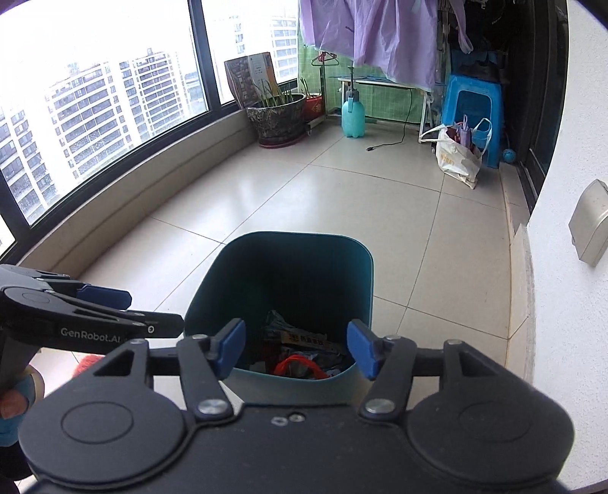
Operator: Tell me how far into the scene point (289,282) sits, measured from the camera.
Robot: 50.1 cm.
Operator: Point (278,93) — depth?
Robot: 157.3 cm.
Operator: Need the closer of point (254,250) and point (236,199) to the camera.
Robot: Point (254,250).
